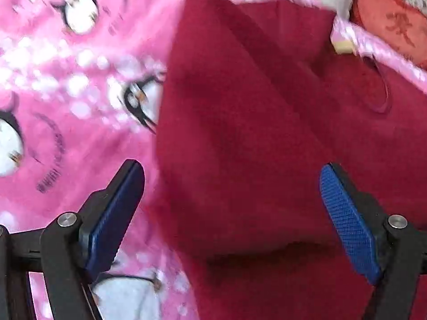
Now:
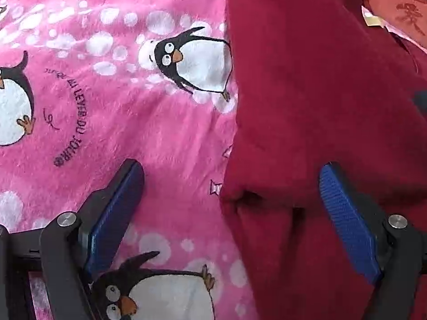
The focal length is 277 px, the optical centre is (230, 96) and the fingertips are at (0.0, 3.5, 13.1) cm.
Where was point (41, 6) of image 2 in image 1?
[28, 42]
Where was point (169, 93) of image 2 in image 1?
[133, 132]
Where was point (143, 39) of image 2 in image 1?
[113, 80]
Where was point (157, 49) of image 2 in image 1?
[124, 90]
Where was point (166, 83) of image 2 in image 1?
[131, 121]
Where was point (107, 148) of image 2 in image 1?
[81, 178]
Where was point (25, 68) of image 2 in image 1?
[15, 111]
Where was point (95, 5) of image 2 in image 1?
[73, 45]
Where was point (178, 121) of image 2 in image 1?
[140, 155]
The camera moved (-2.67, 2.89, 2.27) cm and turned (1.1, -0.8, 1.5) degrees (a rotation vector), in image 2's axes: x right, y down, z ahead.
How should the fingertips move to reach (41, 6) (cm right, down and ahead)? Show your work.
In image 1: (28, 42)
Lens distortion: too large to triangulate
Estimated depth ≈ 16.2 cm
Right of the camera ≈ -13.9 cm
Down from the camera ≈ -6.6 cm
Offset = (right, down, depth) − fingertips = (-13.9, -6.6, 16.2) − (0.0, 3.5, 13.1) = (-13.9, -10.1, 3.1) cm
Between the fingers? no
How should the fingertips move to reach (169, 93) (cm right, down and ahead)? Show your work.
In image 1: (133, 132)
Lens distortion: small
With the camera's turn undone = (133, 132) rotated by (-1.1, 0.8, -1.5) degrees = (138, 140)
Disparity in y = 140 − 93 = 47 px
Pixels from centre = 140 − 96 = 44 px
Depth = (focal length × move down − pixels from centre × move ahead) ÷ disparity = (277 × 2.89 − 44 × 2.27) ÷ 47 = (800.53 − 99.88) ÷ 47 = 700.65 ÷ 47 = 14.9 cm
Right of the camera = (x − centre x) × depth ÷ focal length = (169 − 230) × 14.9 ÷ 277 = -3.3 cm
Down from the camera = (y − centre y) × depth ÷ focal length = (93 − 96) × 14.9 ÷ 277 = -0.2 cm
Offset = (right, down, depth) − fingertips = (-3.3, -0.2, 14.9) − (0.0, 3.5, 13.1) = (-3.3, -3.7, 1.8) cm
Between the fingers? no
